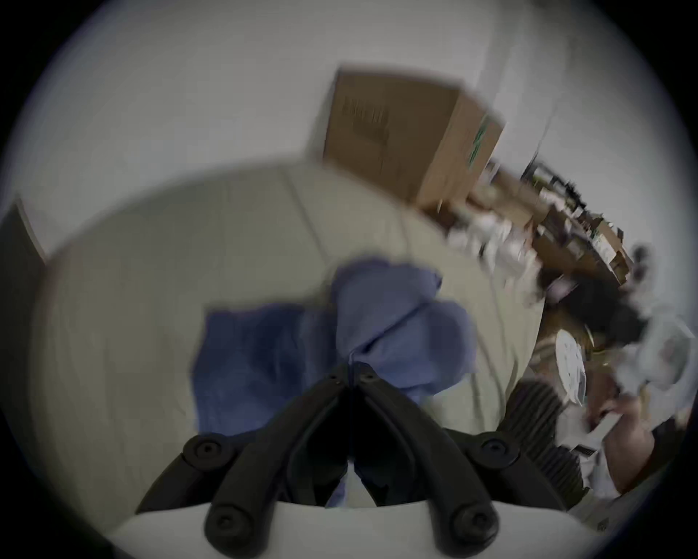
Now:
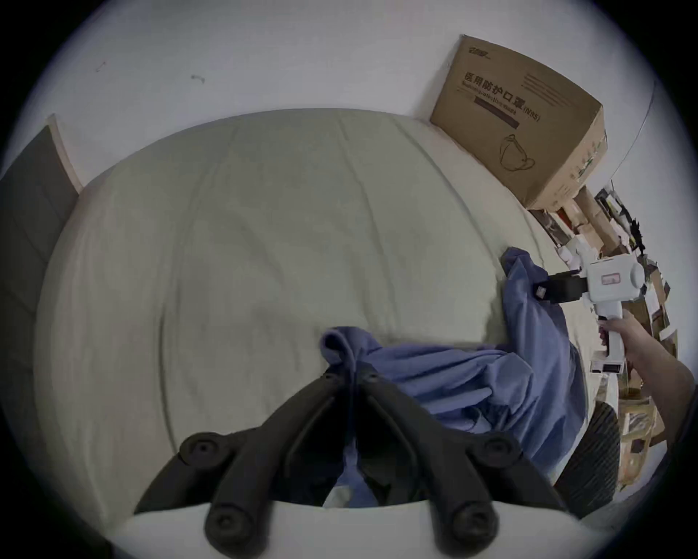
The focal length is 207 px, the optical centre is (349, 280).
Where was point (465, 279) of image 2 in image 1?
[285, 293]
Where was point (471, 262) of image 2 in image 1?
[297, 278]
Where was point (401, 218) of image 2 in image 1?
[239, 255]
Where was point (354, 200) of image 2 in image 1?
[207, 249]
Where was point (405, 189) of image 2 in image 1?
[253, 228]
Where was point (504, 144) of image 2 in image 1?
[382, 155]
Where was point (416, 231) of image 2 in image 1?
[249, 263]
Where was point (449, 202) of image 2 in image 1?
[295, 229]
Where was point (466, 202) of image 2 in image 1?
[317, 223]
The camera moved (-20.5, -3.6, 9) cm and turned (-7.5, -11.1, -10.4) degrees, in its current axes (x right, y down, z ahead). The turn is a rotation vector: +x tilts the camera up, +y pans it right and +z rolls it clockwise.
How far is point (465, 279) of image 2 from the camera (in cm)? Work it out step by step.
Match in image 1: (285, 293)
Lens distortion: too large to triangulate
Depth by eye ≈ 26.6 cm
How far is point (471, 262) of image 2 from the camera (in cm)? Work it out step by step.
Match in image 1: (297, 278)
Lens distortion: too large to triangulate
Depth by eye ≈ 28.6 cm
